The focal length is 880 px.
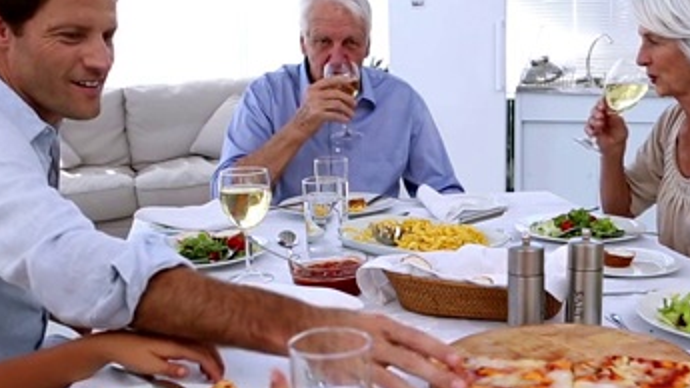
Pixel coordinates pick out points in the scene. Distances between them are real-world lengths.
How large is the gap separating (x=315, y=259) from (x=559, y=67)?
14.0 ft

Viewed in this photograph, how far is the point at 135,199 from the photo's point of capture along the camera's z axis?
213 inches

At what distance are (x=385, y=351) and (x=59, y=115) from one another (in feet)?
3.38

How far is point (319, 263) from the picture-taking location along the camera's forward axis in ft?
5.87

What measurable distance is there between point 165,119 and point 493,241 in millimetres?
4196

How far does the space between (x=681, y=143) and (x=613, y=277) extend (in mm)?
978

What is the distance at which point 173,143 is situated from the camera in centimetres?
593

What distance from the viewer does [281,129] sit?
3.05 meters

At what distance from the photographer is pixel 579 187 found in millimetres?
5383

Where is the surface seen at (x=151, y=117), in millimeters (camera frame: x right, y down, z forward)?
(-1220, -482, 5885)

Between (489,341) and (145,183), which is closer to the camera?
(489,341)

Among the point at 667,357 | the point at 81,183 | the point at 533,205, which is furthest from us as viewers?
the point at 81,183

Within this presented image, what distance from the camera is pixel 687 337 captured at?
4.55 feet

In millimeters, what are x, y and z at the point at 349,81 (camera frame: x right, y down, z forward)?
(16, -333, 2666)

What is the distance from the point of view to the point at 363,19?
3.09 m

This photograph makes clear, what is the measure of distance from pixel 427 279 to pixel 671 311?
428mm

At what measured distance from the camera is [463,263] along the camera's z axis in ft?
5.29

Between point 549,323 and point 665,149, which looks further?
point 665,149

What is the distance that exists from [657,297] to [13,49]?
130cm

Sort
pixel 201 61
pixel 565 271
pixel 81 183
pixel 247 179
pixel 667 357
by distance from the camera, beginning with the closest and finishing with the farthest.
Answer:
pixel 667 357
pixel 565 271
pixel 247 179
pixel 81 183
pixel 201 61

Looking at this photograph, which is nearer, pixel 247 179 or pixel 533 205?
pixel 247 179

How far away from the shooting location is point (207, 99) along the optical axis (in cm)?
603

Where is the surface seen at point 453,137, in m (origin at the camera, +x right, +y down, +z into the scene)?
(0.67, -0.35, 5.45)
